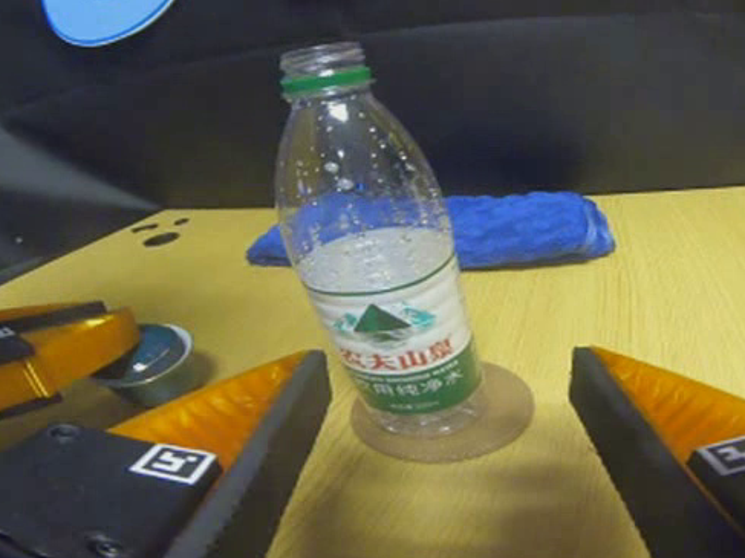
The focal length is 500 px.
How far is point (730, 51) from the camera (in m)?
0.471
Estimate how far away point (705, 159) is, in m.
0.547
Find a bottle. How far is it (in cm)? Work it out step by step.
Position in the image: (378, 262)
Opposite edges: (290, 263), (451, 223)
Size in the image = sqrt((451 - 290)^2 + (263 - 223)^2) = 166 px
Physical size: about 6.6 cm
Depth = focal length * physical size / size in the image = 500 * 6.6 / 166 = 19.9 cm
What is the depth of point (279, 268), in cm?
49.8
